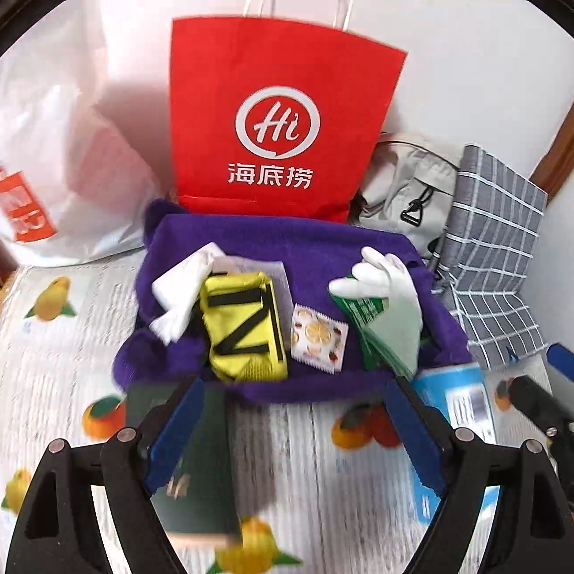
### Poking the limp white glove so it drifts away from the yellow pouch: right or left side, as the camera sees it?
Left.

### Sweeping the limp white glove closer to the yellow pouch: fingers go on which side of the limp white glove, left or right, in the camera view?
Right.

